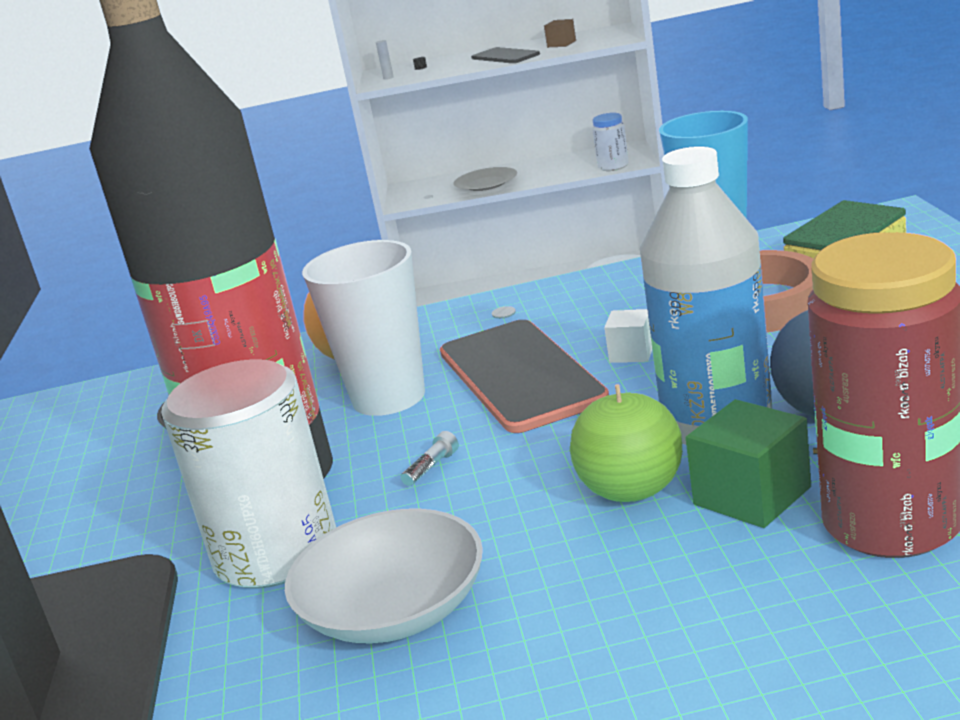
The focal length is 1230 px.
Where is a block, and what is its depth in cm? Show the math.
Pixel: (628, 336)
Opposite edges: (624, 310), (631, 361)
Size in pixels = √((631 - 624)² + (361 - 310)²) = 51 px
Physical size ≈ 3.6 cm
Distance from the camera = focal length · physical size / size in pixels = 1230 · 3.6 / 51 = 86.8 cm
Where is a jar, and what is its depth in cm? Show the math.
Pixel: (887, 392)
Opposite edges: (884, 232), (884, 557)
Size in pixels = 557 - 232 = 325 px
Physical size ≈ 15.9 cm
Distance from the camera = focal length · physical size / size in pixels = 1230 · 15.9 / 325 = 60.2 cm
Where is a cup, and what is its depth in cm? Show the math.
Pixel: (371, 322)
Opposite edges: (355, 243), (372, 415)
Size in pixels = √((372 - 355)² + (415 - 243)²) = 173 px
Physical size ≈ 12.1 cm
Distance from the camera = focal length · physical size / size in pixels = 1230 · 12.1 / 173 = 86.0 cm
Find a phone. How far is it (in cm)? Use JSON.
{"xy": [522, 375], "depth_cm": 84.5}
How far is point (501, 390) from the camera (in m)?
0.831
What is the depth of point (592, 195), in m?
2.881
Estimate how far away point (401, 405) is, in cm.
84.6
